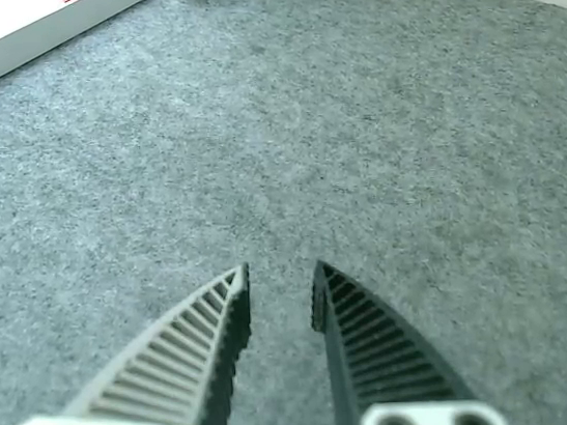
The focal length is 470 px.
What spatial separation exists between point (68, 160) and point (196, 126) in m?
0.07

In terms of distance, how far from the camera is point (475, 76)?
0.31m

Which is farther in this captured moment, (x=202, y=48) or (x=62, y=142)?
(x=202, y=48)

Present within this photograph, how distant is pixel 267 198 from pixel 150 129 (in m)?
0.08

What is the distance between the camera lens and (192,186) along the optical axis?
9.08 inches

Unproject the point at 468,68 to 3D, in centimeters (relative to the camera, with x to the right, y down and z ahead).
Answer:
(12.6, -9.8, 31.8)

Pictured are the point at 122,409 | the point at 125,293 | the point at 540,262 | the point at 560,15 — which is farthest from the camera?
the point at 560,15

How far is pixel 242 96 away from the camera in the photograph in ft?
0.89

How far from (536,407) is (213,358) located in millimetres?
156

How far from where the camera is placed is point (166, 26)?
303 mm

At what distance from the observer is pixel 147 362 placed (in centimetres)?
9.3

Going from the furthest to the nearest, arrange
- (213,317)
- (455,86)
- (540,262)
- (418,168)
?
(455,86), (418,168), (540,262), (213,317)

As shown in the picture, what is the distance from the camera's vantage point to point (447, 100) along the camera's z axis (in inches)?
11.60

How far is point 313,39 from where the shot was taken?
1.032 feet

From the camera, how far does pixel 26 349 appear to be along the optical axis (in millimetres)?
178

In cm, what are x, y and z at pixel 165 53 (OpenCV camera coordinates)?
(-7.3, -9.8, 28.7)

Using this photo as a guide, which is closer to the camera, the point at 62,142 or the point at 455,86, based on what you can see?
the point at 62,142

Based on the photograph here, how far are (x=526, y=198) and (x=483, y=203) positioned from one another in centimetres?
2.7

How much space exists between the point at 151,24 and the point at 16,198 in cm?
14.9

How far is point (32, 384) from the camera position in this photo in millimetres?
172

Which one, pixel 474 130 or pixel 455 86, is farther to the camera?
pixel 455 86

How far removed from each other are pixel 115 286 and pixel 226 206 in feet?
0.20

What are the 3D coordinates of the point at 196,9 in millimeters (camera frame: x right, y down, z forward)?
(-59, -138, 318)
